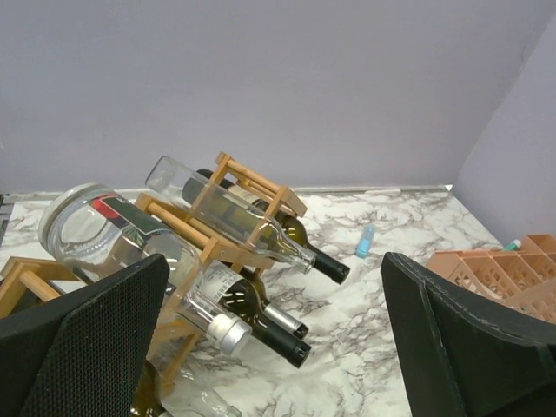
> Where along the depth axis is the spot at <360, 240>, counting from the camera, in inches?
roughly 33.1 inches
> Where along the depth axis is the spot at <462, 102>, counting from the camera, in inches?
roughly 37.6 inches
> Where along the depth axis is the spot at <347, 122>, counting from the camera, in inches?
roughly 35.2 inches
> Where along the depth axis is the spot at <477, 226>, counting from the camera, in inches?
roughly 39.7 inches
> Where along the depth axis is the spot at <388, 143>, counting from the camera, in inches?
roughly 38.4 inches
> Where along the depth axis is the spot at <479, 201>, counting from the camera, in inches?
roughly 42.6 inches
